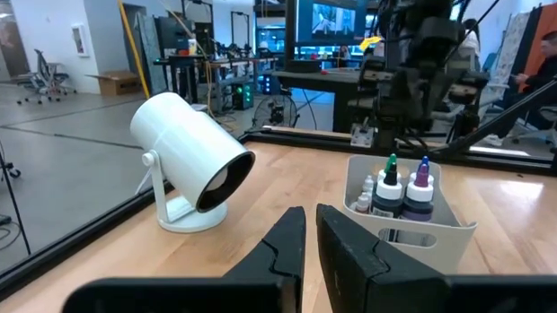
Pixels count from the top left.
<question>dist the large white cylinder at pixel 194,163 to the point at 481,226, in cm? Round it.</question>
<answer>Straight line: 43 cm.</answer>
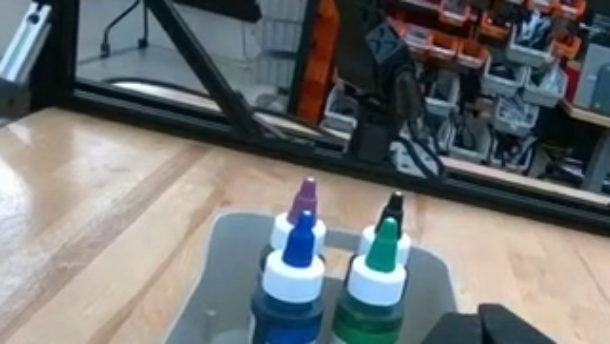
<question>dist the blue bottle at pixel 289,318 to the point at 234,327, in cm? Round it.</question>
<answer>Straight line: 11 cm.</answer>
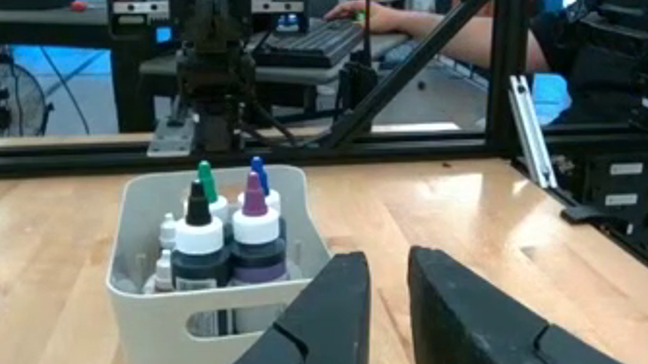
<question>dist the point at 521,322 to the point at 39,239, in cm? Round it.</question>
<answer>Straight line: 59 cm.</answer>
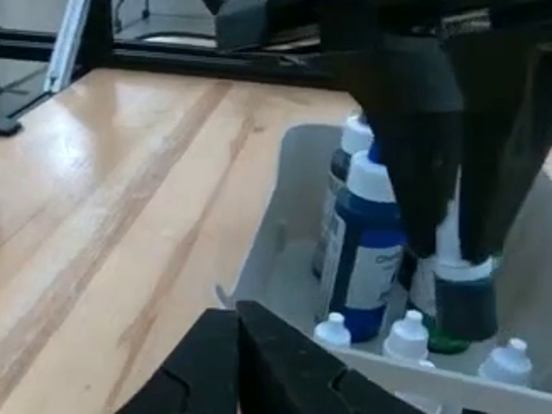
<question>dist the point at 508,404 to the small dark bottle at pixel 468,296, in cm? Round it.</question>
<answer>Straight line: 3 cm.</answer>
